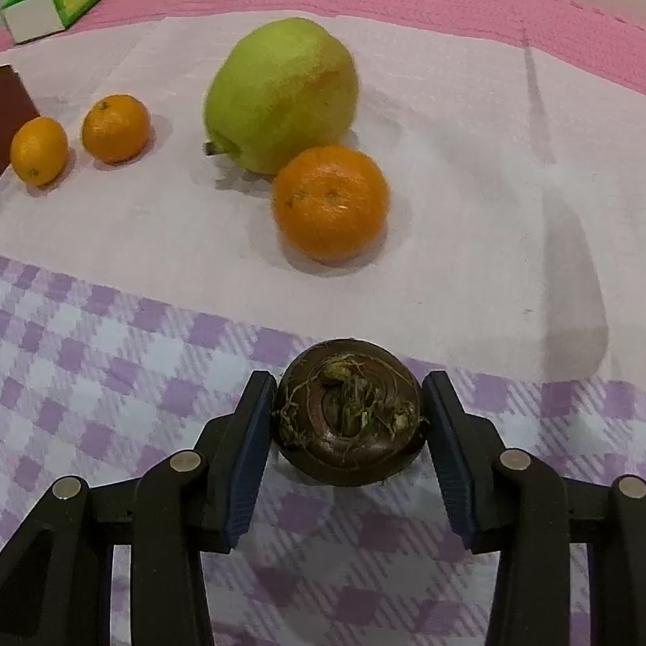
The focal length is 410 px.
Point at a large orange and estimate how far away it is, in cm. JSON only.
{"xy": [331, 205], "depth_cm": 13.2}
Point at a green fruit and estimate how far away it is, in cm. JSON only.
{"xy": [284, 94], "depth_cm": 13.6}
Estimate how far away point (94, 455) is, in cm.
11.6
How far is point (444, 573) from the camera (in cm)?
10.0
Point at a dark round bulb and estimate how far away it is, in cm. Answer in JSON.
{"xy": [351, 412], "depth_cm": 9.8}
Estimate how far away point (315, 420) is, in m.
0.10
